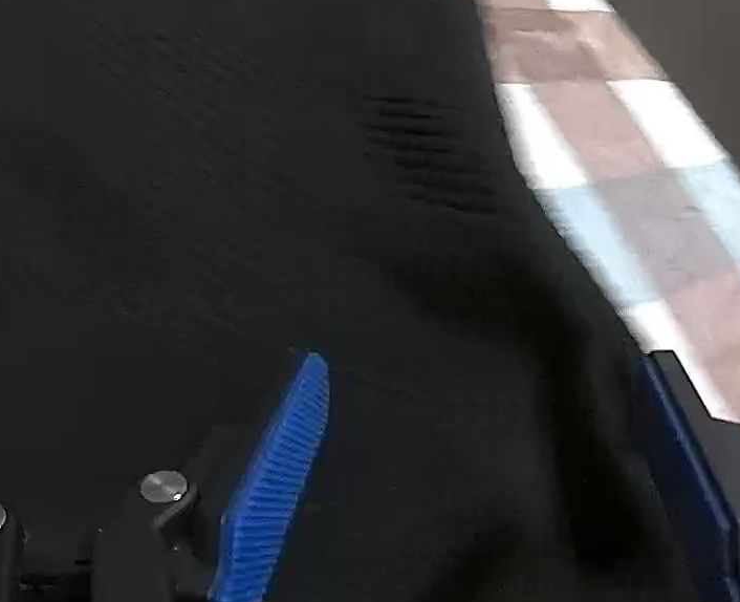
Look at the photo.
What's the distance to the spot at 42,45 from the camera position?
Estimated at 20.8 cm.
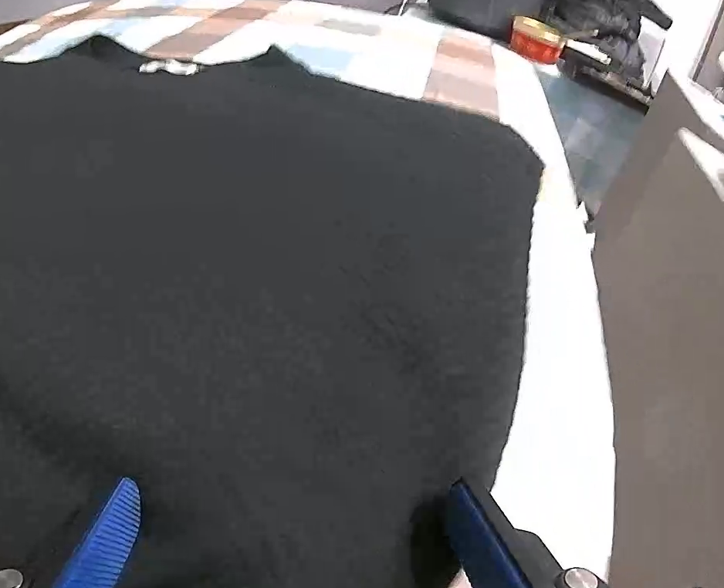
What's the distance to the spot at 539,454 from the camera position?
Estimated at 16.6 cm.
